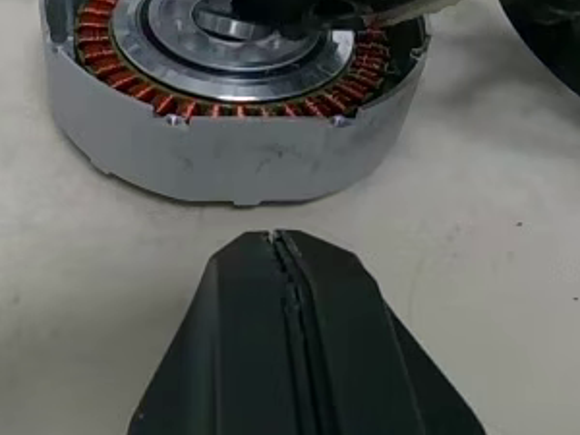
[request] Not the pixel distance, the real one: how far is the spot at pixel [368, 8] from the motor housing at [229, 93]? Answer in a sentence.
[reply] As the crow flies, the spot at pixel [368, 8] to the motor housing at [229, 93] is 1.3 in.
[request] Which is farther from the spot the photo was taken from, the motor housing at [229, 93] or the spot at pixel [252, 397]? Answer in a sentence.
[reply] Between the motor housing at [229, 93] and the spot at pixel [252, 397], the one lying at greater depth is the motor housing at [229, 93].
[request] Tell me if the spot at pixel [486, 31] is nearer to the camera than 5 in.
[reply] no
[request] How far does the spot at pixel [368, 8] lie from the point of view of this shot? Answer in a sentence.
[reply] The estimated depth of the spot at pixel [368, 8] from the camera is 6.3 in.
